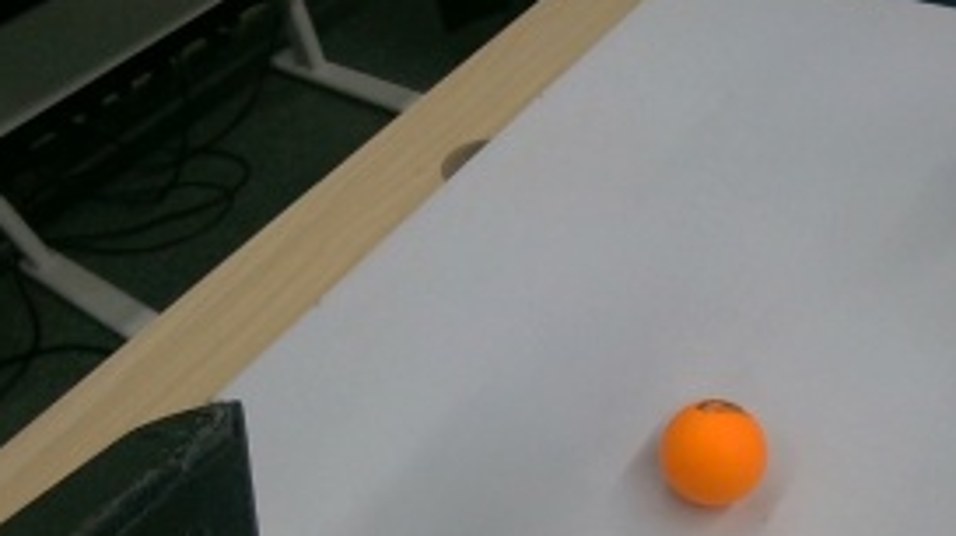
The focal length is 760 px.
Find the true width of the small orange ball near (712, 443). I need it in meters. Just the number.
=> 0.039
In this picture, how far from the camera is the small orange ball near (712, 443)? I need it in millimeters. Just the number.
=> 278
